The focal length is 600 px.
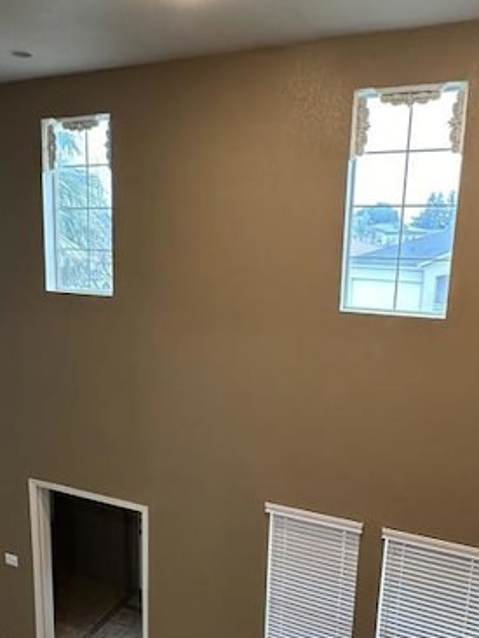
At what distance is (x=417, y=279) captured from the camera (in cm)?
400

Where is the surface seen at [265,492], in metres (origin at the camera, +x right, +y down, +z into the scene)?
(0.18, 1.31, 4.43)

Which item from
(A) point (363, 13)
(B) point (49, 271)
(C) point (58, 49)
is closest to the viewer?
(A) point (363, 13)

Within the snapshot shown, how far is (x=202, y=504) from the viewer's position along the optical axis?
4.65 m

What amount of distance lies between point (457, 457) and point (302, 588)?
1543mm

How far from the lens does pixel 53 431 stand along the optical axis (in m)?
5.24

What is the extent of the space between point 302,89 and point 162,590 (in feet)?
13.1

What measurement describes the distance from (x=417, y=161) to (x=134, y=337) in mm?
2404

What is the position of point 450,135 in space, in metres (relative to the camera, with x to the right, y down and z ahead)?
(1.27, -1.10, 3.85)

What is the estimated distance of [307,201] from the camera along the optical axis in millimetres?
4130

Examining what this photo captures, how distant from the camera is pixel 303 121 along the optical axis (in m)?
4.11

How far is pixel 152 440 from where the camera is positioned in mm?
4810

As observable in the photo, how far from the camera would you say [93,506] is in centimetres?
748

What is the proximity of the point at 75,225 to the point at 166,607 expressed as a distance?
10.8 ft

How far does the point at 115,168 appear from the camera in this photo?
185 inches

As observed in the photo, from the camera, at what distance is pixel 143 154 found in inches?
181

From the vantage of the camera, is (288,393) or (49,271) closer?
(288,393)

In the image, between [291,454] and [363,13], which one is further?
[291,454]

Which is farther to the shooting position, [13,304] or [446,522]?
[13,304]

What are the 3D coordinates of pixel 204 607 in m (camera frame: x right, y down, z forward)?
(-0.30, 2.36, 4.71)

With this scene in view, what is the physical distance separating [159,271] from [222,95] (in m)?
1.32

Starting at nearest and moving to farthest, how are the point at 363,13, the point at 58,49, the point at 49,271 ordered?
the point at 363,13 < the point at 58,49 < the point at 49,271

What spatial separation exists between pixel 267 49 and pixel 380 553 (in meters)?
3.51
